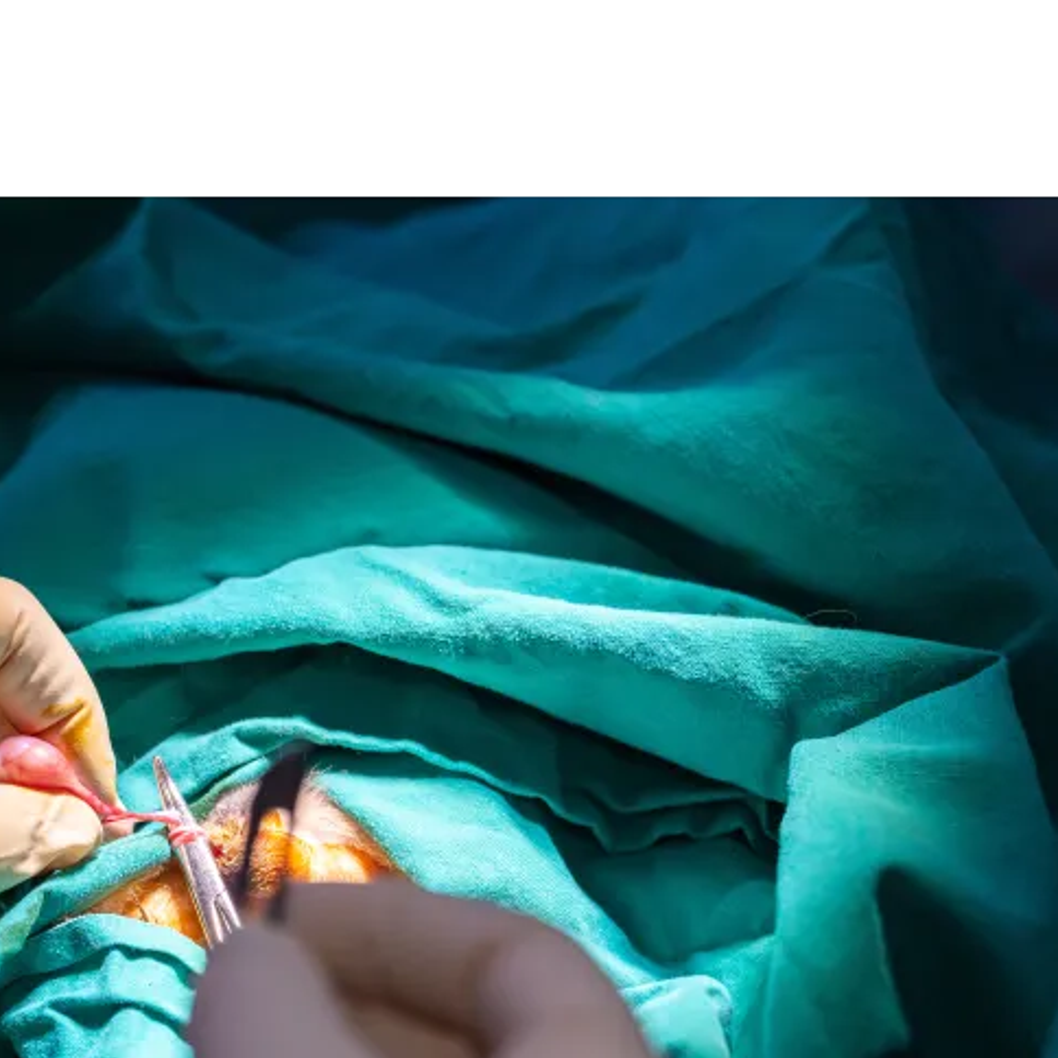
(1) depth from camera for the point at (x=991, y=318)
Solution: 0.66 m.
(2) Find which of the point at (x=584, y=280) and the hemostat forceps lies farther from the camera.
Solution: The point at (x=584, y=280).
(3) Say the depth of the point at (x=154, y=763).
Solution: 0.56 m.
